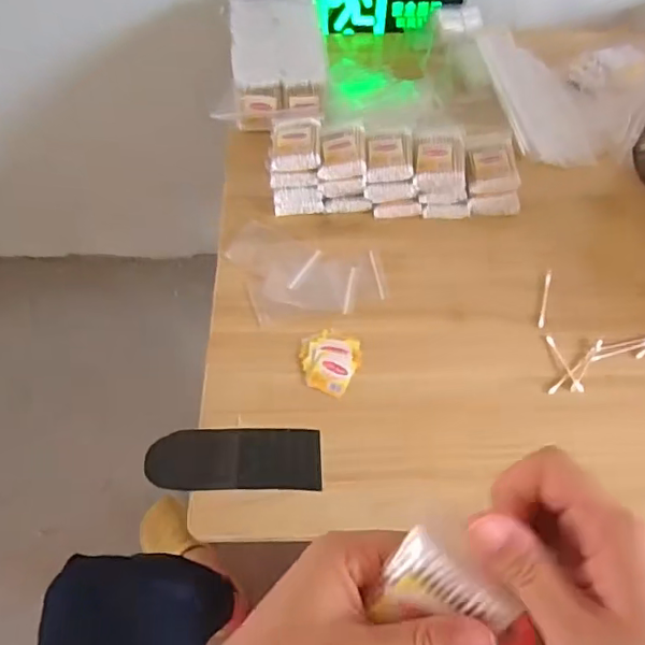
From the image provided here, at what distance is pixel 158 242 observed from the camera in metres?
1.74

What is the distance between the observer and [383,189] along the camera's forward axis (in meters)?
0.73

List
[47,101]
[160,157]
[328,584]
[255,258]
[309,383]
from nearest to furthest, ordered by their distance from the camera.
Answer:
1. [328,584]
2. [309,383]
3. [255,258]
4. [47,101]
5. [160,157]

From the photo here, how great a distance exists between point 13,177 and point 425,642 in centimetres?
150.6

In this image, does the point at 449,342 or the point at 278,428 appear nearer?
the point at 278,428

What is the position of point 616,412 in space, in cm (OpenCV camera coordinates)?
(29.7, 9.1, 60.9)

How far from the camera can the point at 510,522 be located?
9.62 inches

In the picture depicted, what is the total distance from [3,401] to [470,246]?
1.08 meters

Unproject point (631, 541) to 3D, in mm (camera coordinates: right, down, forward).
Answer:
(121, 85, 231)

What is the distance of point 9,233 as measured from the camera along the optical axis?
1454mm

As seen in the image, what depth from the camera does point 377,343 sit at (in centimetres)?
65.0

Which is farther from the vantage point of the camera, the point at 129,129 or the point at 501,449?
the point at 129,129

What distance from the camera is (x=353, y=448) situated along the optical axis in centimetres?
60.4

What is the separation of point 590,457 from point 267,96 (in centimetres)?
58.4

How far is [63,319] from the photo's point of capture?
4.547 feet

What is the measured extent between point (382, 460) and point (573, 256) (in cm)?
33.2

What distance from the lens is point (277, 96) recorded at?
0.81 metres

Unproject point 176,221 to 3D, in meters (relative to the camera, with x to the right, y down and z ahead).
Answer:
(-0.414, -0.283, 1.764)

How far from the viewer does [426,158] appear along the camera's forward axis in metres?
0.72

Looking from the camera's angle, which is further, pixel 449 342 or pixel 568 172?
pixel 568 172

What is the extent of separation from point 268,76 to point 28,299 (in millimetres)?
859

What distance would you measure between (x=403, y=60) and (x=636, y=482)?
2.399 feet

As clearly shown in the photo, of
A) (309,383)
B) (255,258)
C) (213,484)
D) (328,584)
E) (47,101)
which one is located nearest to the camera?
(328,584)
